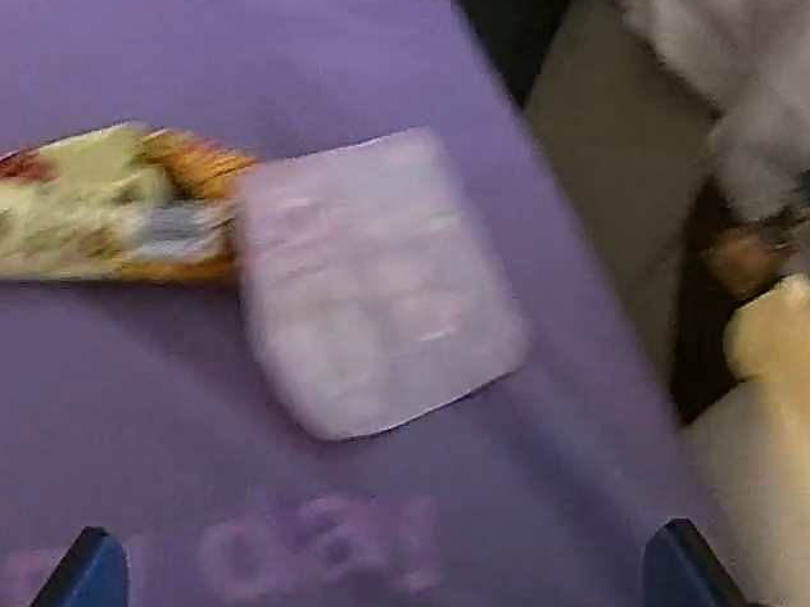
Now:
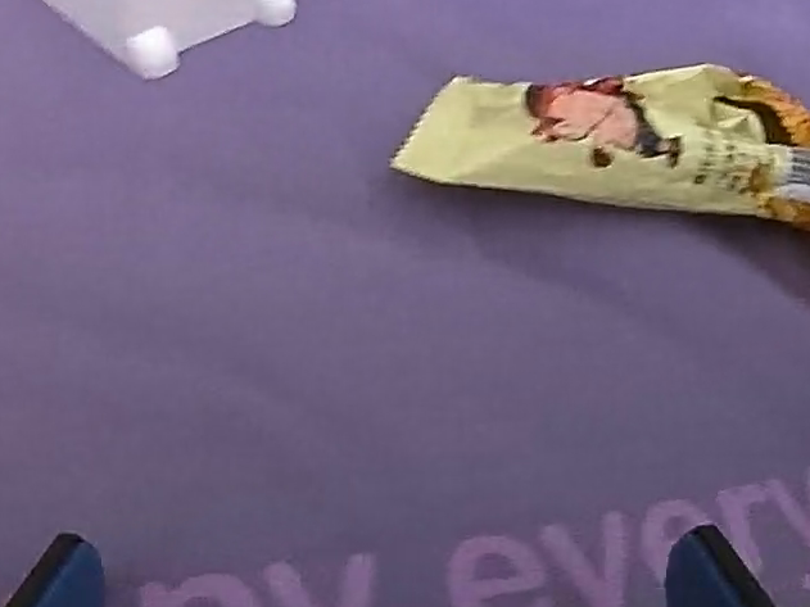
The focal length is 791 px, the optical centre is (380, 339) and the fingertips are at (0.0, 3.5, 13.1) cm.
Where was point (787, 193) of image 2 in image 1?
[150, 253]
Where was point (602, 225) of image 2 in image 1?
out of view
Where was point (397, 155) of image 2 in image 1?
out of view
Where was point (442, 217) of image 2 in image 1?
out of view
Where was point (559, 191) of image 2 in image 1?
out of view
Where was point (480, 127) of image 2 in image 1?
out of view
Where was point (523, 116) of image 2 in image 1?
out of view
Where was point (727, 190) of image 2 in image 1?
[74, 256]
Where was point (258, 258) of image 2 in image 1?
out of view
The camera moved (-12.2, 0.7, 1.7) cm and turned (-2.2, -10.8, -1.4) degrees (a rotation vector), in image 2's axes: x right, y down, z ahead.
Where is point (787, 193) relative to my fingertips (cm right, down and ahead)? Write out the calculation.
In image 1: (150, 253)
Lens distortion: too large to triangulate
Depth ≈ 17.8 cm
Right of the camera ≈ 10.3 cm
Down from the camera ≈ -3.7 cm
From the fingertips = (right, down, depth) − fingertips = (10.3, -3.7, 17.8) − (0.0, 3.5, 13.1) = (10.3, -7.2, 4.7) cm
Would closing now pinch that exact spot? no
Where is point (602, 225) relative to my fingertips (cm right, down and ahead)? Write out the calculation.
In image 1: out of view, so can't triangulate
Depth ≈ 18.9 cm
Right of the camera ≈ 5.5 cm
Down from the camera ≈ -2.8 cm
From the fingertips = (right, down, depth) − fingertips = (5.5, -2.8, 18.9) − (0.0, 3.5, 13.1) = (5.5, -6.3, 5.8) cm
Would closing now pinch that exact spot? no
